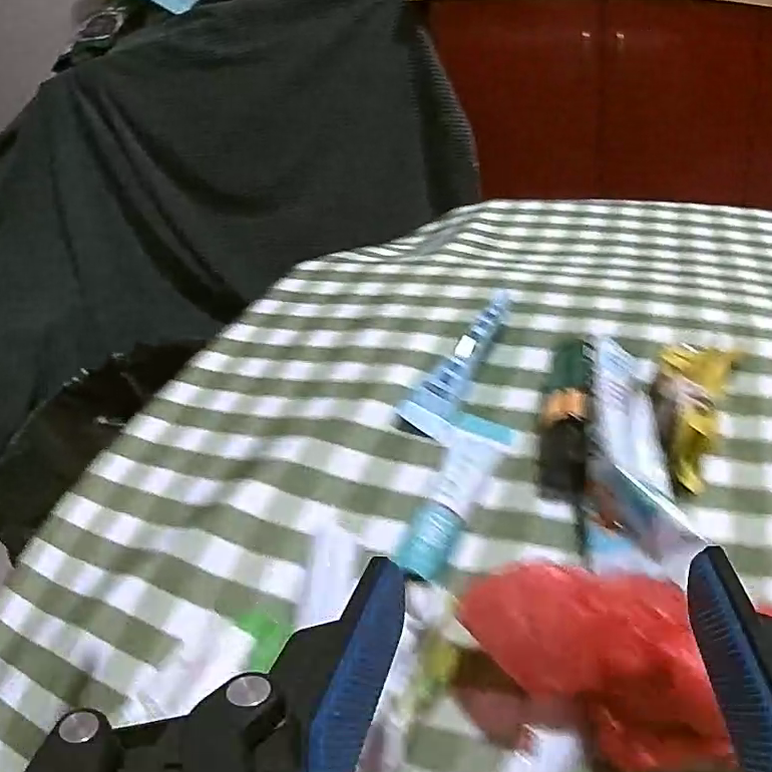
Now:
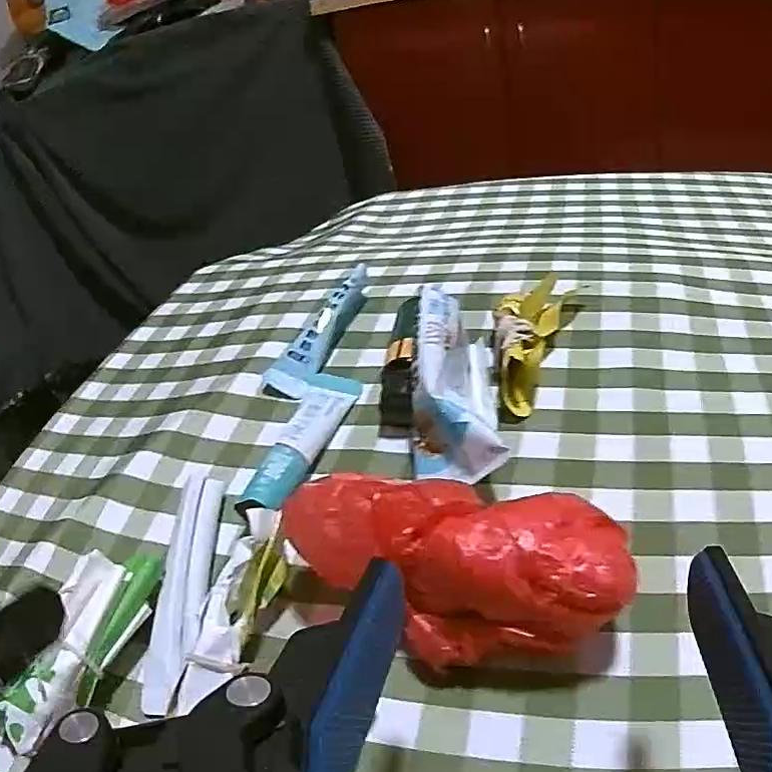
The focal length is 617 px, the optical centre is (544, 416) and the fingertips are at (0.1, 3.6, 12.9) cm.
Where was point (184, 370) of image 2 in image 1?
[296, 385]
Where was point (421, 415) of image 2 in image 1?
[601, 487]
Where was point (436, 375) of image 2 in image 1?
[621, 445]
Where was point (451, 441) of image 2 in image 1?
[638, 523]
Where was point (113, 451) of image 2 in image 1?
[213, 474]
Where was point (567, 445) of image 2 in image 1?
[739, 527]
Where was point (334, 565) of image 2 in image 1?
[523, 663]
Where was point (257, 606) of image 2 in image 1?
[420, 697]
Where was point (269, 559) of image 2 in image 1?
[437, 647]
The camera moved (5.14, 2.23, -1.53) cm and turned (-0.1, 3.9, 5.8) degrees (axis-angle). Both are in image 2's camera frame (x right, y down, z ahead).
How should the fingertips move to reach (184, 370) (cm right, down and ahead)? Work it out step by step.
Same point in image 1: (296, 385)
Lens distortion: too large to triangulate
Depth by eye ≈ 28.7 cm
Right of the camera ≈ -19.1 cm
Down from the camera ≈ -2.5 cm
Offset = (right, down, depth) - fingertips = (-19.1, -2.5, 28.7) - (0.1, 3.6, 12.9) = (-19.2, -6.1, 15.8) cm
Between the fingers? no
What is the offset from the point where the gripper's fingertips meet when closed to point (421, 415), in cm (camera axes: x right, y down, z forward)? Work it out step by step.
Same point in image 1: (601, 487)
Lens distortion: small
Without the rotation = (601, 487) rotated by (0.1, -3.9, -5.8) degrees = (566, 482)
Shift in x = 566 - 421 = 145 px
Pixels from centre = 566 - 544 = 22 px
Depth = (focal length · move right - pixels from centre · move ahead) / shift = (617 · 5.14 - 22 · (-1.53)) / 145 = (3171.38 - (-33.66)) / 145 = 3205.04 / 145 = 22.1 cm
Right of the camera = (x - centre x) · depth / focal length = (421 - 544) · 22.1 / 617 = -4.4 cm
Down from the camera = (y - centre y) · depth / focal length = (415 - 416) · 22.1 / 617 = 0.0 cm
Offset = (right, down, depth) - fingertips = (-4.4, 0.0, 22.1) - (0.1, 3.6, 12.9) = (-4.5, -3.6, 9.2) cm
Between the fingers? no
